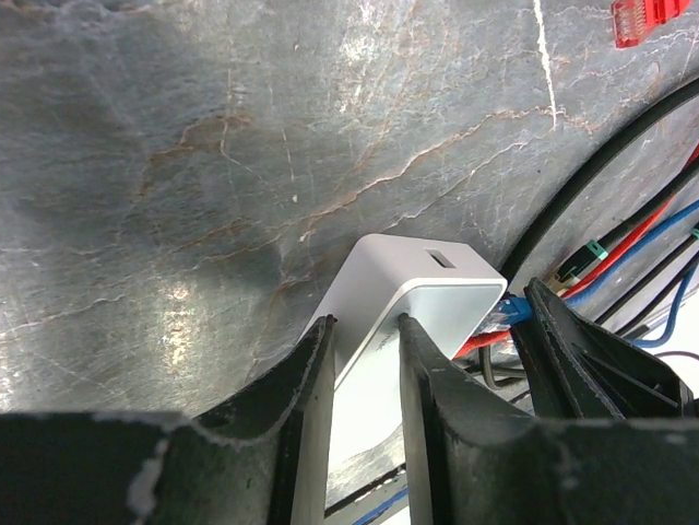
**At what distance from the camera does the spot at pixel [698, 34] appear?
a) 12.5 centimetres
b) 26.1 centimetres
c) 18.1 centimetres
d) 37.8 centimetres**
c)

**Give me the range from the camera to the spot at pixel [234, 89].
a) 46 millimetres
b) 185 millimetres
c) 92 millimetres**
c)

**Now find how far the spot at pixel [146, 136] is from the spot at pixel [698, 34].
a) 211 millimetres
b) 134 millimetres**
a)

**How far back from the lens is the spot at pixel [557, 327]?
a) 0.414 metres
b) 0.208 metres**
b)

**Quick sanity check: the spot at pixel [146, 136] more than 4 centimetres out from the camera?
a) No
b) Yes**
b)

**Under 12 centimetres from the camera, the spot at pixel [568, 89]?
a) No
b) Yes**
a)

